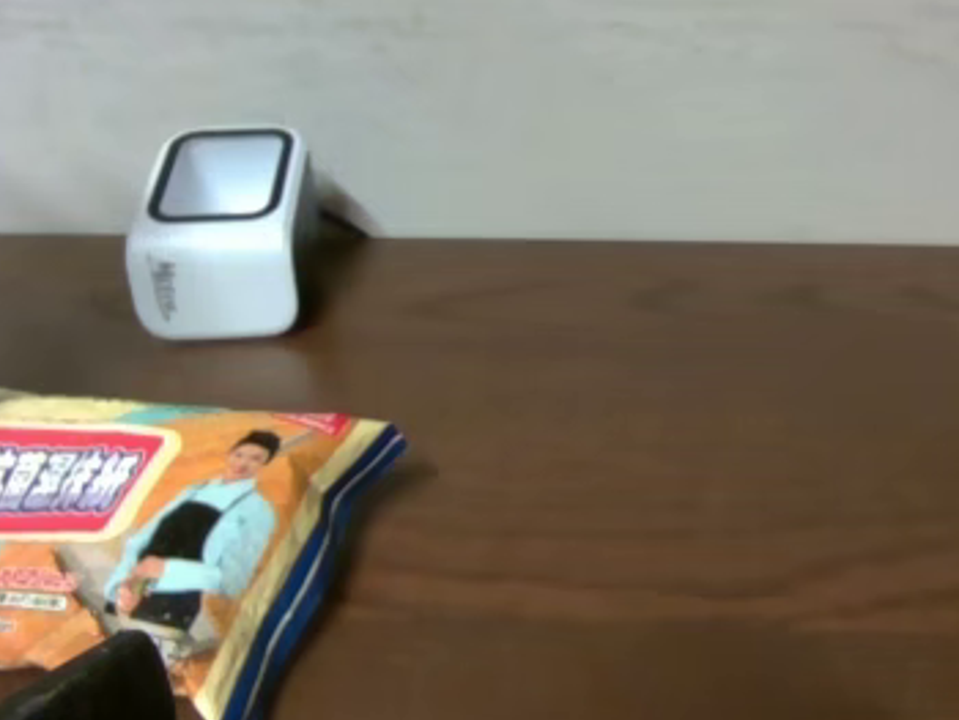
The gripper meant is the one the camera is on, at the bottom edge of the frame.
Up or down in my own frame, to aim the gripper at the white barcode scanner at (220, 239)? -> down
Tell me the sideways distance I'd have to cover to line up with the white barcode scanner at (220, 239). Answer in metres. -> left: 0.206 metres
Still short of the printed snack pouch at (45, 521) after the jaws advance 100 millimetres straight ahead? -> yes
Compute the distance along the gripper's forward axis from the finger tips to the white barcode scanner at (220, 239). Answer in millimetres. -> 381 millimetres
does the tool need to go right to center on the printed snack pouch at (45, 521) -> no
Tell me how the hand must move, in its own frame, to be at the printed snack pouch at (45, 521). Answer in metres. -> left: 0.197 metres, down: 0.103 metres and forward: 0.186 metres
